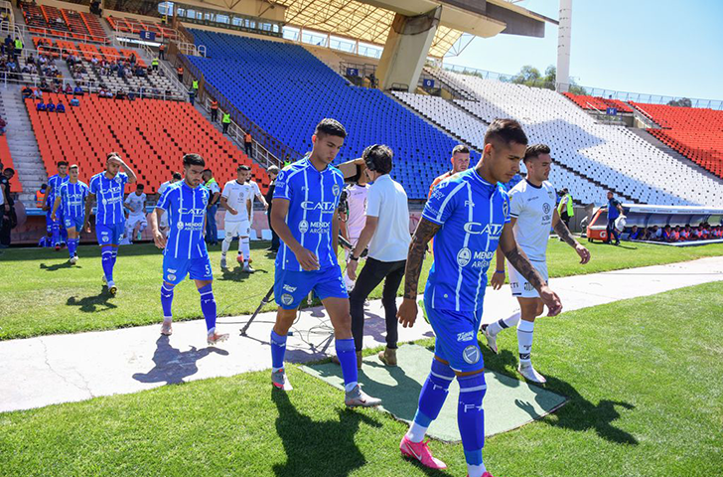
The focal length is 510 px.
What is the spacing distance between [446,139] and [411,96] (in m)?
7.65

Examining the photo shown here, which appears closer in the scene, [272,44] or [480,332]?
[480,332]

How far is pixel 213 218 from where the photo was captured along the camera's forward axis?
14.1 meters

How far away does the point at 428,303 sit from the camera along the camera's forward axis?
3273 millimetres

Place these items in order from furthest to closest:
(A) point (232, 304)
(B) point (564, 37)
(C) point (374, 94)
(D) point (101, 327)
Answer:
(B) point (564, 37)
(C) point (374, 94)
(A) point (232, 304)
(D) point (101, 327)

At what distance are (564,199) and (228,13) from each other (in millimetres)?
30665

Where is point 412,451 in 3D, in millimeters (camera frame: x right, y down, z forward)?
(337, 1404, 3385)

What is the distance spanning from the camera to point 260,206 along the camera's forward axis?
1608cm

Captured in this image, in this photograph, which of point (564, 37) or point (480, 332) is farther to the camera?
point (564, 37)

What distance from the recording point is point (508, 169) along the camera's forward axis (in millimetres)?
3189

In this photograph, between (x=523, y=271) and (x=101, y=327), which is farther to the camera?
(x=101, y=327)

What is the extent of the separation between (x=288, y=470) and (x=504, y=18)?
39651 millimetres

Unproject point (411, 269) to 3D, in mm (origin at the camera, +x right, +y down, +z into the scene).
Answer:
(316, 197, 3238)

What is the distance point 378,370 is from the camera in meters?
5.14

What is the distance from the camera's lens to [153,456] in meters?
3.25

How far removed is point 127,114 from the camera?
20734 mm

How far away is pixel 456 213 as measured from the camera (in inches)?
125

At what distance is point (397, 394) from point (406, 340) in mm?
1617

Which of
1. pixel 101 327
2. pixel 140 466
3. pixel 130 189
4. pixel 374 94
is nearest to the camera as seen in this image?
pixel 140 466

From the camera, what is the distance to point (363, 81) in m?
40.8

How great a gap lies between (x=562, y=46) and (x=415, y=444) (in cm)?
4828

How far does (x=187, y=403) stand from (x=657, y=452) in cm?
351

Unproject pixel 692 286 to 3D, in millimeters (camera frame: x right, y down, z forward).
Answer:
(6559, 954, 10172)
